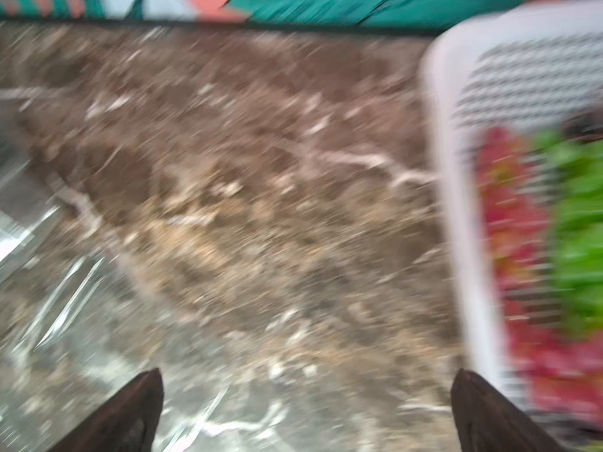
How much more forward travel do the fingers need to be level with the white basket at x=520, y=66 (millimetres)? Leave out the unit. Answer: 184
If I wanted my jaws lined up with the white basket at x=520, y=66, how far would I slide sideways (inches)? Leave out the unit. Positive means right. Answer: 6.3
